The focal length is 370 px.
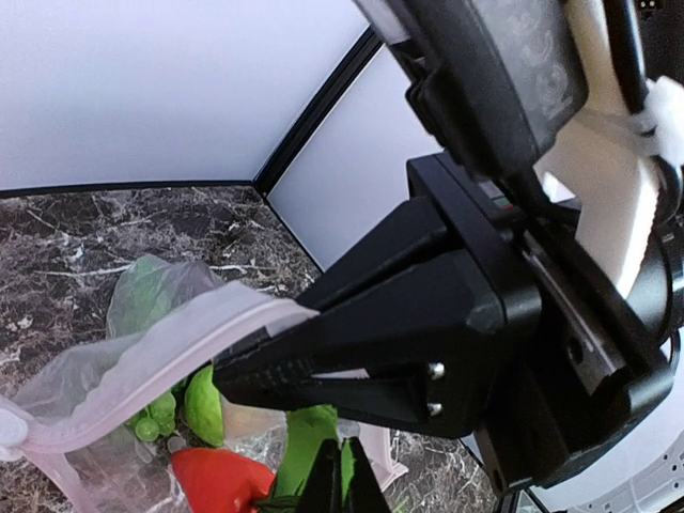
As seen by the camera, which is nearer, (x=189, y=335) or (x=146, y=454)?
(x=189, y=335)

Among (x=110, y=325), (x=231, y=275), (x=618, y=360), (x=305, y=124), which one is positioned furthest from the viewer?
(x=305, y=124)

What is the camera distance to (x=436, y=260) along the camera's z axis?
0.08 m

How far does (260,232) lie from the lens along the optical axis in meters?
0.58

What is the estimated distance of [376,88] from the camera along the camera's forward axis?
0.59 m

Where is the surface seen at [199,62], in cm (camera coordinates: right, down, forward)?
(-17.4, -25.4, 41.0)

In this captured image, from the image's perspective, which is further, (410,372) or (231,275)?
(231,275)

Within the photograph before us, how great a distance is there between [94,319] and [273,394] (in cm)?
29.7

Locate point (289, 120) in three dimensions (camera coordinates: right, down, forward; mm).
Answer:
(-80, -252, 638)

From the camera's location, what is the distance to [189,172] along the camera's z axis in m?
0.57

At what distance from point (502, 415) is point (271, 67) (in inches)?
21.55

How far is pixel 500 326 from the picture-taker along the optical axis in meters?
0.07

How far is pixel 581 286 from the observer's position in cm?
6.6

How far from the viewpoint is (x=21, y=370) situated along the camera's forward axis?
0.22 meters

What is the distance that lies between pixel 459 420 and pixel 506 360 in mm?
30

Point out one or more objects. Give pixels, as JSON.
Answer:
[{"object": "green leaf", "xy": [305, 449]}]

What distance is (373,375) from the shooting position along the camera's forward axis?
114 mm

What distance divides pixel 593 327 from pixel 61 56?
456 mm
